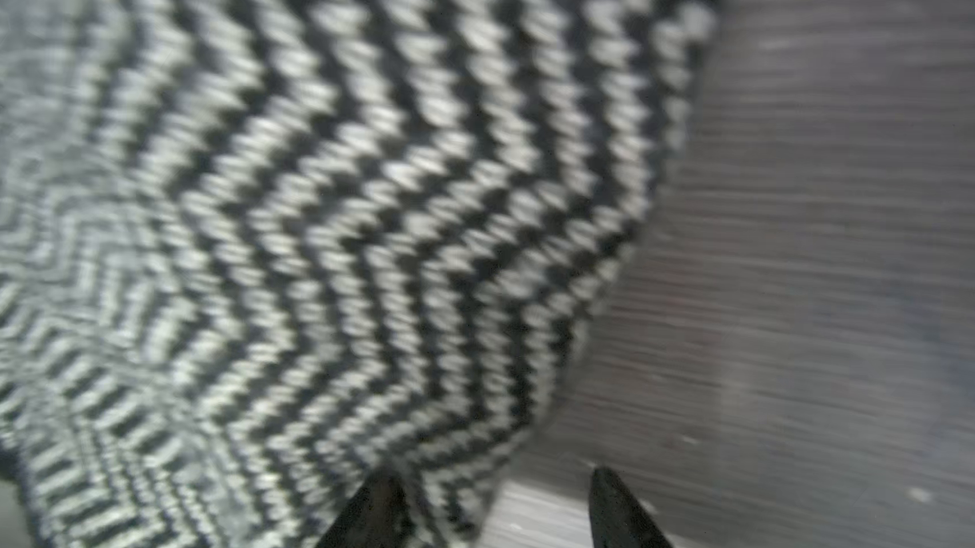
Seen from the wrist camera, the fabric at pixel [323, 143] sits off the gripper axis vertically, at 77 millimeters up.
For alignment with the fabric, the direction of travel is left.
